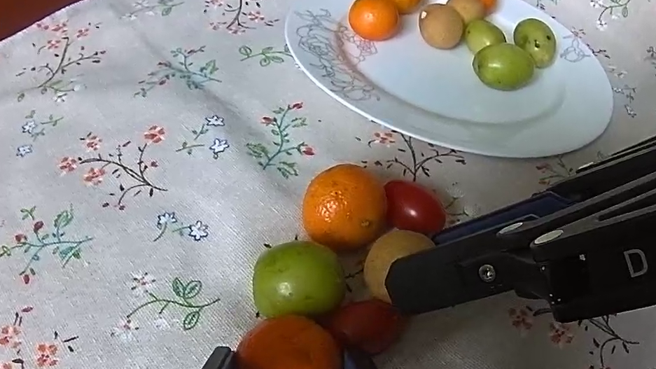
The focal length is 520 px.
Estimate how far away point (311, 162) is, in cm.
24.1
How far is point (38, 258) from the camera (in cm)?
20.3
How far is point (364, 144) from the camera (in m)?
0.251
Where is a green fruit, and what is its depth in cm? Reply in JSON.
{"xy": [297, 278], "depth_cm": 17.2}
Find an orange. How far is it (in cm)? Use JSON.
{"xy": [290, 363], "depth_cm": 14.5}
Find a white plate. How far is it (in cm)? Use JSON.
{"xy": [422, 91], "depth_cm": 27.2}
